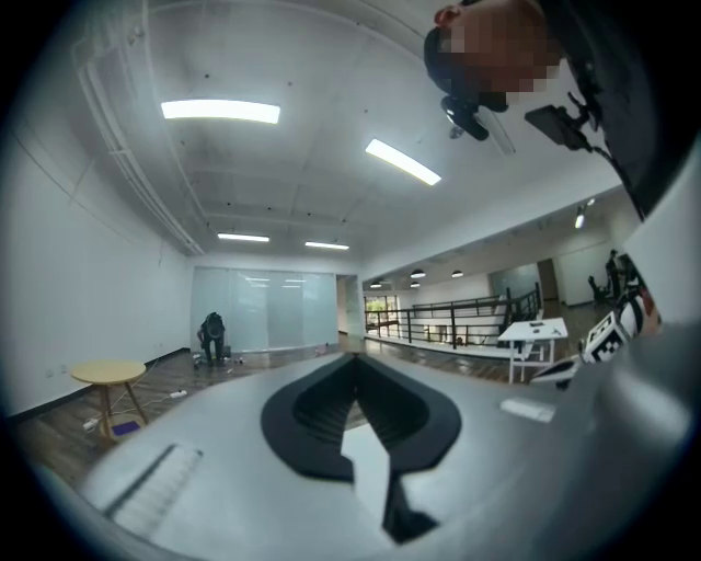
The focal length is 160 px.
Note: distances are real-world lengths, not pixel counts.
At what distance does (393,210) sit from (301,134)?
2757 millimetres

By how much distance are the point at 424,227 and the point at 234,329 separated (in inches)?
196.46

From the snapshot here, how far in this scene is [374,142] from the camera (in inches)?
54.04

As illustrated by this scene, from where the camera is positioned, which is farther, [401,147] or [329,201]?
[329,201]

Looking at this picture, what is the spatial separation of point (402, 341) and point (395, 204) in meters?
3.40

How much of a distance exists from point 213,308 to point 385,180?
4.83m

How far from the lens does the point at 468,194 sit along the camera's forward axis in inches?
93.75

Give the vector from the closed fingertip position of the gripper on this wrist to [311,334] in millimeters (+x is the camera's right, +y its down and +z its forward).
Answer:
(-1090, 1544, 4213)

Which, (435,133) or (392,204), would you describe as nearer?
(435,133)

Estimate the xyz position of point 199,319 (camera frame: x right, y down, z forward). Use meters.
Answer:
(-3.641, 1.033, 3.093)

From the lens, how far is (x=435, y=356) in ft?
8.91

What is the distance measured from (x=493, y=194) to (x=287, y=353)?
516.4 centimetres

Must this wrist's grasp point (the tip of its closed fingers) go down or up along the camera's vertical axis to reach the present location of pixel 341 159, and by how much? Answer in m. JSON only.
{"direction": "up", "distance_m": 2.003}

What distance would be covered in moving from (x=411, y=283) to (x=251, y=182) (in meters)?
5.01

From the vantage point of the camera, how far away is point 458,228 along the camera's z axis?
261.8cm

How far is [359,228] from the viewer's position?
4563 mm

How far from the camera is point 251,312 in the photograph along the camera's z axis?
12.218ft

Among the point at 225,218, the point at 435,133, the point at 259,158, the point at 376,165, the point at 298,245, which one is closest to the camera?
the point at 435,133

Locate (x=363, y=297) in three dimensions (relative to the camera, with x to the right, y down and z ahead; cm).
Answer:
(38.3, 66.3, 519.8)

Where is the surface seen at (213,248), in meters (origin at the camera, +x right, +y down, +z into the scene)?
(-3.580, -0.740, 3.525)

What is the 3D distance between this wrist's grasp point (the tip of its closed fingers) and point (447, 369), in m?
2.76

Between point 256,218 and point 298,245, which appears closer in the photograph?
point 256,218

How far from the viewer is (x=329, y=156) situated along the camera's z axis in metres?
2.32

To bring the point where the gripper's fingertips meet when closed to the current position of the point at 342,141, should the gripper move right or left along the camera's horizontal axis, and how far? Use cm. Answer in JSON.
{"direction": "left", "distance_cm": 14.0}

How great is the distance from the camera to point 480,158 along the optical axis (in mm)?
2076

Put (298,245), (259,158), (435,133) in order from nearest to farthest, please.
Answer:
(435,133) < (259,158) < (298,245)

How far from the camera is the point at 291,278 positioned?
4.38 meters
